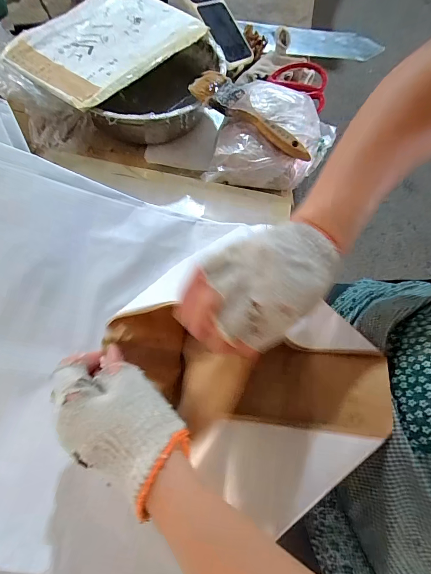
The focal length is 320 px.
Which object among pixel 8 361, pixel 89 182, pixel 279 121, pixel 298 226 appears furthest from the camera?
pixel 279 121

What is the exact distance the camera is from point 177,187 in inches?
17.93

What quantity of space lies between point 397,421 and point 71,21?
0.638 meters

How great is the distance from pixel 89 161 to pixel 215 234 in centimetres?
23.1

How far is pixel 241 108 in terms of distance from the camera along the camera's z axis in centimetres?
41.6

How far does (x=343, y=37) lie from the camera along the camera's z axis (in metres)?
0.643

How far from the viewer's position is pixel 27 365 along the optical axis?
317mm

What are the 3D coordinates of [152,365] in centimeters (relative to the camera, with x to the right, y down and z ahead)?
(-6.0, 7.4, 30.1)

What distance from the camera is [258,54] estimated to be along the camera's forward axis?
1.906ft

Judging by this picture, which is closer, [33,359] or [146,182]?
[33,359]

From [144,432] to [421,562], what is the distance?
26.2 cm

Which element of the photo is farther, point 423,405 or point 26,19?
point 26,19

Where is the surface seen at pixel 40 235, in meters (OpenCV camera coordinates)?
(-0.188, -0.055, 0.340)

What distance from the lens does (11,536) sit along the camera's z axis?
26.2cm

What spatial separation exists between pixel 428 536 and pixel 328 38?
0.792m

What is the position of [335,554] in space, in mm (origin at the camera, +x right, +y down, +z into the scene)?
(130, 292, 347)

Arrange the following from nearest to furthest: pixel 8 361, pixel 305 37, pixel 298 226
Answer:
pixel 298 226
pixel 8 361
pixel 305 37

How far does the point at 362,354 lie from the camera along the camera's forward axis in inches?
12.14

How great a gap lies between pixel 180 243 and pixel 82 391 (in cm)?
21.5

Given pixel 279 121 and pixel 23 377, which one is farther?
pixel 279 121

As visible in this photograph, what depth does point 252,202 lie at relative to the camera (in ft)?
1.491

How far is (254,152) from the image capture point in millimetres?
421

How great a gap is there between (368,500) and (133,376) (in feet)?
0.806
